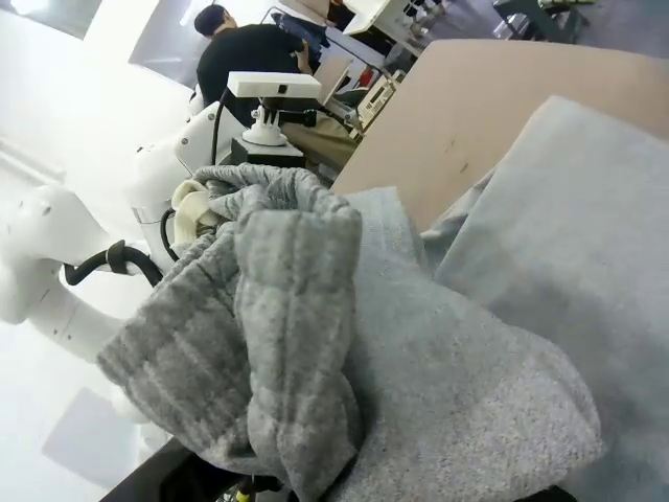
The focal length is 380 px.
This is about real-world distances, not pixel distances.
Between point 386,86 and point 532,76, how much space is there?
58.19 inches

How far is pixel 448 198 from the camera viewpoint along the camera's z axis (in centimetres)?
40.1

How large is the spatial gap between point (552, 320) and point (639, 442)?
0.354ft

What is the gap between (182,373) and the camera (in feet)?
0.356

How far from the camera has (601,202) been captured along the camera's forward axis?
0.223 meters

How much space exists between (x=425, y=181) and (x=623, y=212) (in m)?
0.277

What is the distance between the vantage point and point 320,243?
0.313 ft

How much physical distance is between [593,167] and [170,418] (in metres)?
0.310

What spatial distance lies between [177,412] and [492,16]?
3096 mm

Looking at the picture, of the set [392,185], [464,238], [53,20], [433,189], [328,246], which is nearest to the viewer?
[328,246]

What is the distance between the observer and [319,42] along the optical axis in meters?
3.536

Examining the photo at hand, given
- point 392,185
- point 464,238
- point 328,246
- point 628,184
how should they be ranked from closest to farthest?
point 328,246 → point 628,184 → point 464,238 → point 392,185

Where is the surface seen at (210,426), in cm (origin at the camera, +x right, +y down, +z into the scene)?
(-3.9, 5.2, 10.8)

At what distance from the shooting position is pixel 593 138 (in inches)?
9.68

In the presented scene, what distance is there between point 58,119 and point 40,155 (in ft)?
1.729

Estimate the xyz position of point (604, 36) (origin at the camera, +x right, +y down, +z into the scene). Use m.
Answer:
(1.296, -1.082, 1.243)

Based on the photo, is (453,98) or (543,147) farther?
(453,98)

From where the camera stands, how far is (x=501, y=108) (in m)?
0.375

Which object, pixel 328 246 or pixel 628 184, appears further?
pixel 628 184

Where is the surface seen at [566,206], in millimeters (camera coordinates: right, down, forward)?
(179, -43, 253)

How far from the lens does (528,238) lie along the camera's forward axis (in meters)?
0.278

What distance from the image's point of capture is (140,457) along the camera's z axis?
0.843 meters

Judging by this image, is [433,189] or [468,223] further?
[433,189]
